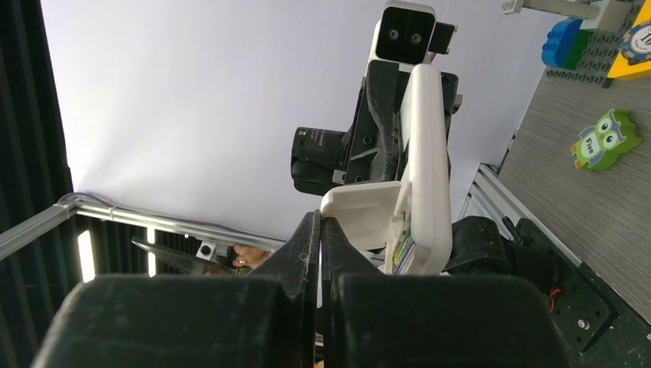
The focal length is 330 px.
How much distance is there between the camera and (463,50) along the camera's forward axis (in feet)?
2.014

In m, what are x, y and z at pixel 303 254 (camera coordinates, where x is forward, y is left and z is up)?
(0.096, 0.007, -0.020)

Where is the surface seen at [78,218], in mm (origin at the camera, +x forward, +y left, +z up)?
(2479, 1877, -250)

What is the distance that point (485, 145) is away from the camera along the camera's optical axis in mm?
691

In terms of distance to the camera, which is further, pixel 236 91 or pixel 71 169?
pixel 71 169

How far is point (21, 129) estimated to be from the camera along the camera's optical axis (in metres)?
1.905

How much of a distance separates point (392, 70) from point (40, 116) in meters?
2.515

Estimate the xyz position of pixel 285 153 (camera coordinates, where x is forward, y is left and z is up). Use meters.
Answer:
(0.729, 0.091, 0.069)

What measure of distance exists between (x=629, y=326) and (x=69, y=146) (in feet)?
3.363

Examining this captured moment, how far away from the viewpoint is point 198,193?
2.586ft

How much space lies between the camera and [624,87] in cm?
38.9

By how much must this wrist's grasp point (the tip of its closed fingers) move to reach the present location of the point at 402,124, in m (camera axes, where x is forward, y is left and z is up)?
(0.047, -0.048, 0.053)

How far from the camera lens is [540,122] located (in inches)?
21.02

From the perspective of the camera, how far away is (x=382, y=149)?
0.188 metres

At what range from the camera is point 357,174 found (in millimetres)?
236

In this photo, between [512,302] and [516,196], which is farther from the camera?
[516,196]

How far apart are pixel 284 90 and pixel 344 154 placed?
1.315 feet

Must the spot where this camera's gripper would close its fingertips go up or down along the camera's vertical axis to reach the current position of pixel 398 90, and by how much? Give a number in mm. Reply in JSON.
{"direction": "up", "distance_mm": 84}

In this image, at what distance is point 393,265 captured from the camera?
13.8cm

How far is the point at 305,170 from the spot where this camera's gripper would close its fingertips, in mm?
185

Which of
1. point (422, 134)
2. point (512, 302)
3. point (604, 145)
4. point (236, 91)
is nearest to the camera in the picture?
point (512, 302)

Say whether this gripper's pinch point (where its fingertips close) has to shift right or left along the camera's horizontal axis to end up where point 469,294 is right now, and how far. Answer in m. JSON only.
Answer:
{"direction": "right", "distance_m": 0.018}

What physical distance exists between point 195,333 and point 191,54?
729 millimetres

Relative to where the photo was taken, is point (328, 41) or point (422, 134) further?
point (328, 41)

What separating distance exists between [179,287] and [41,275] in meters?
2.923

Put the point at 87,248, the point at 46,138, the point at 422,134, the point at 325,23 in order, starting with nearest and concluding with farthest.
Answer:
the point at 422,134 → the point at 325,23 → the point at 46,138 → the point at 87,248

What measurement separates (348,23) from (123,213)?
26.46 inches
